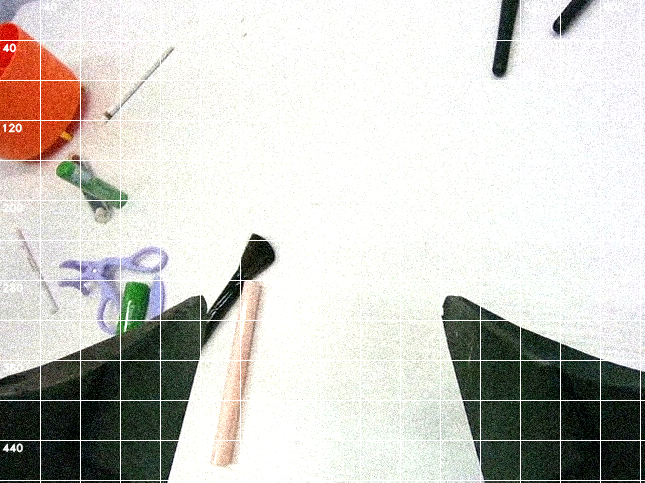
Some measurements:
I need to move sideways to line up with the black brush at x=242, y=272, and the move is 0.065 m left.
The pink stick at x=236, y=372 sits 0.163 m from the gripper's fingertips.
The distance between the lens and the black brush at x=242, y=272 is 0.314 m.
